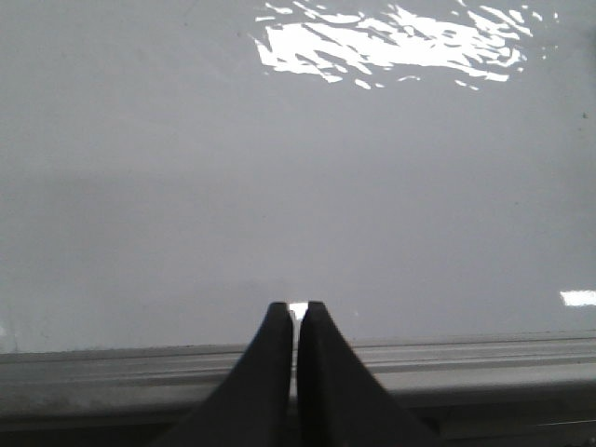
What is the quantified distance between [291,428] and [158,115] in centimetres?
11.1

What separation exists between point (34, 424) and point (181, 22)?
0.14 m

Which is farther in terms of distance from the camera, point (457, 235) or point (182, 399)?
point (457, 235)

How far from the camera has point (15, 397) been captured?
135mm

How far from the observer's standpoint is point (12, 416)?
13.1cm

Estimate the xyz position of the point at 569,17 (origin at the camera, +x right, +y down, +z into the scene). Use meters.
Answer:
(0.113, -0.078, 0.194)

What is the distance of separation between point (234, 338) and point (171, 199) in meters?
0.05

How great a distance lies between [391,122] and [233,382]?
127 mm

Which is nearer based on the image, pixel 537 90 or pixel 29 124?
pixel 29 124

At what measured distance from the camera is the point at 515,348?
0.16 metres

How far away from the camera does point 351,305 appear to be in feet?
0.53

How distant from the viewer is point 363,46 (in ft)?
0.60

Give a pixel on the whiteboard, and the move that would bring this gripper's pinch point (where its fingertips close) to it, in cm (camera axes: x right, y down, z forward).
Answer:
(279, 168), offset (-0.6, -4.7, 5.1)

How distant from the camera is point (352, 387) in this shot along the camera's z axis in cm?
7.7

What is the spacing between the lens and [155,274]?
155 millimetres

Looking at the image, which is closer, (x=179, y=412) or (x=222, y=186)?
(x=179, y=412)

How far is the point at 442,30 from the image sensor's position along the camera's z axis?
18.9 cm

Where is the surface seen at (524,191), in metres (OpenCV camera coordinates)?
(0.088, -0.005, 0.180)
